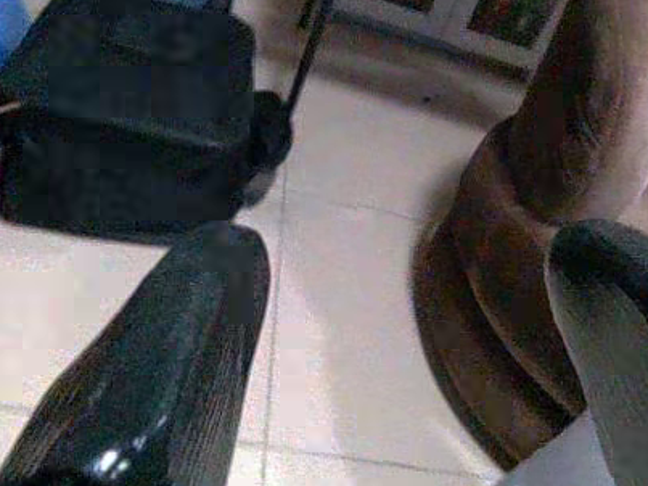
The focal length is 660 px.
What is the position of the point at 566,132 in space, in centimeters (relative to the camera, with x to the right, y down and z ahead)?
(30.8, -14.0, 81.2)

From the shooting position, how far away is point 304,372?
1017 mm

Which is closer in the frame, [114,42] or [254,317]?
[254,317]

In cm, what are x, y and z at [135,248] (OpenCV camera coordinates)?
(-30.0, 0.7, 108.1)

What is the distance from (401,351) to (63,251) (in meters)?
0.554

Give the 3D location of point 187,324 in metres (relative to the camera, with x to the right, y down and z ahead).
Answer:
(-0.014, 0.008, 0.070)

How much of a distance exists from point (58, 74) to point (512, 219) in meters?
0.670

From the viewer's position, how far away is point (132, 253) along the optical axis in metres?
1.073

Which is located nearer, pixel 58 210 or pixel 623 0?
pixel 623 0

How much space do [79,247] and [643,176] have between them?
81.9cm

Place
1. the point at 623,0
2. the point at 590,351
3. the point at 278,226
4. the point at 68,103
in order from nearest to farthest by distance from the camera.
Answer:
1. the point at 590,351
2. the point at 623,0
3. the point at 68,103
4. the point at 278,226

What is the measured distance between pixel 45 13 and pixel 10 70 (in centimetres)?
17.8

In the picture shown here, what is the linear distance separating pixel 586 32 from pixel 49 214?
0.808m

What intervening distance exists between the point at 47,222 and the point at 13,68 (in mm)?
237

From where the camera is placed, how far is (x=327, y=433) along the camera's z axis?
960 millimetres

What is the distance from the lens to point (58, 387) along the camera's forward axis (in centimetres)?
7.0

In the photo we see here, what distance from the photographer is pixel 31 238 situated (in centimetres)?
102.9

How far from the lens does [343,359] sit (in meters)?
1.057

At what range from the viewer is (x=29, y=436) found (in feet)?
0.217

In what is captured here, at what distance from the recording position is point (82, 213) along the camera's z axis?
1.026 metres

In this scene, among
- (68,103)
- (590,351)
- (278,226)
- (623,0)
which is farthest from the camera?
(278,226)

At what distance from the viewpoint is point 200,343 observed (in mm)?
68

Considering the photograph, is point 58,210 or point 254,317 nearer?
point 254,317
